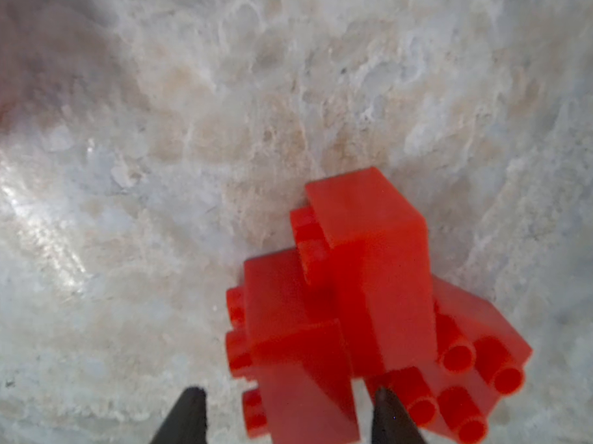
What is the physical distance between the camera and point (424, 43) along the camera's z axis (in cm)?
10.2

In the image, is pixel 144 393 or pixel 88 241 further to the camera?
pixel 144 393

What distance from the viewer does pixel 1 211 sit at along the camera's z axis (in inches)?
4.11

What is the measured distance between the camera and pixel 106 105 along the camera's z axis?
98 millimetres

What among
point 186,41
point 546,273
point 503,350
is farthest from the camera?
point 546,273

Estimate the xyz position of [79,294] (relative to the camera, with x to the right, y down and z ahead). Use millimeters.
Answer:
(-56, 16, 116)

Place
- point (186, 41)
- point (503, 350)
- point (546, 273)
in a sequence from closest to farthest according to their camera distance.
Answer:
point (186, 41)
point (503, 350)
point (546, 273)

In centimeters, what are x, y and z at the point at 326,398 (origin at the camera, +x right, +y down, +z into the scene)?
(0.6, 3.4, 9.9)

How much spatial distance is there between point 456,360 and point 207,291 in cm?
6.5

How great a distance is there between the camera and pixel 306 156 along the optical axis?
10.9 centimetres

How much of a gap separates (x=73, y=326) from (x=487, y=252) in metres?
0.116

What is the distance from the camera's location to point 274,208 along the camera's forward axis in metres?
0.114

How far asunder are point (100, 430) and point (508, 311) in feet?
0.410

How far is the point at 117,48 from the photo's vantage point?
93mm

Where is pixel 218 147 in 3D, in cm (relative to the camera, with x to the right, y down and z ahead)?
(-1.9, -1.8, 10.5)

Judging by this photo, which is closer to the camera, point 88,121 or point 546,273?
point 88,121

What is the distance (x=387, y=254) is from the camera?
0.086 m

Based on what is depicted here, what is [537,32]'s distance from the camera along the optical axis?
0.104 m

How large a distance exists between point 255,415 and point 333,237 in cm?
4.3

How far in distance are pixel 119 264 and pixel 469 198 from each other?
0.094 metres

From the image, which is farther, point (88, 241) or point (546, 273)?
point (546, 273)

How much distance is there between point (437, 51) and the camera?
0.338 feet
